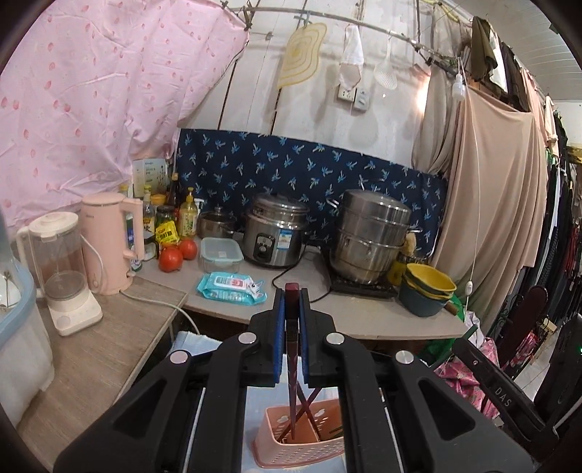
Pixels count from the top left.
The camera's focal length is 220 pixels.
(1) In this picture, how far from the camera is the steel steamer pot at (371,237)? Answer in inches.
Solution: about 28.7 inches
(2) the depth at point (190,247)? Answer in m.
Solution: about 0.759 meters
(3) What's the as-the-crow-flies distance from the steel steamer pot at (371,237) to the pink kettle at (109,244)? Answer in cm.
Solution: about 77.8 centimeters
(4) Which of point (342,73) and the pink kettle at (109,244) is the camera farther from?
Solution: point (342,73)
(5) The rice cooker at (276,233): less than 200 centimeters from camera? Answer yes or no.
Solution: yes
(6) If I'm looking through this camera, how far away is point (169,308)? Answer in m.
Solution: about 0.471 meters
